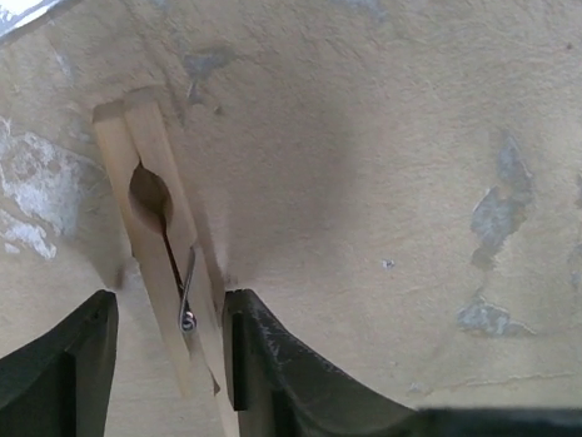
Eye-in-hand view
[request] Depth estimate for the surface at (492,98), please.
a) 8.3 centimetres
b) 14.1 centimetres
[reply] b
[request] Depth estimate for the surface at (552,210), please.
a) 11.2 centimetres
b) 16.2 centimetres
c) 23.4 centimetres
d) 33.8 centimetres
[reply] b
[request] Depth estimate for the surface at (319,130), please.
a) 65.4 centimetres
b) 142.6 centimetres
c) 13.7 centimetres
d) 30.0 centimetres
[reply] c
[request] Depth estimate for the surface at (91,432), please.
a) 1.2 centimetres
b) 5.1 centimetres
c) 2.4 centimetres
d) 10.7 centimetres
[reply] d
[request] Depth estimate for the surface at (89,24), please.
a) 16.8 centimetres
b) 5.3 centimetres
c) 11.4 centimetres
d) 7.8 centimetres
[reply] c
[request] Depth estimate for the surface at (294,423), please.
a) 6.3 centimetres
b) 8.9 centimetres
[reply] a
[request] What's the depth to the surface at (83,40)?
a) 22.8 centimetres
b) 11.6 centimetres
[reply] b
